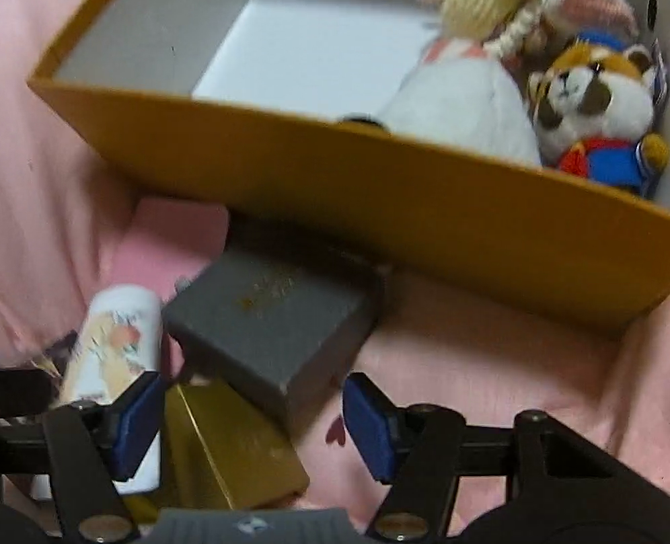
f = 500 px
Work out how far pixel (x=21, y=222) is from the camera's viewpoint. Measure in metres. 0.237 metres
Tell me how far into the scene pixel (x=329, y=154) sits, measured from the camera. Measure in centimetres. 17.3 centimetres
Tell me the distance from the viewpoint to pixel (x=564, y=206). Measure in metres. 0.140 metres
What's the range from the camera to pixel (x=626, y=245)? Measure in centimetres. 14.3 centimetres
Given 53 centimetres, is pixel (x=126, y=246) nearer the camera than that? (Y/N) Y
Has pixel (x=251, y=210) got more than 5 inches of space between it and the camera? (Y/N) Y
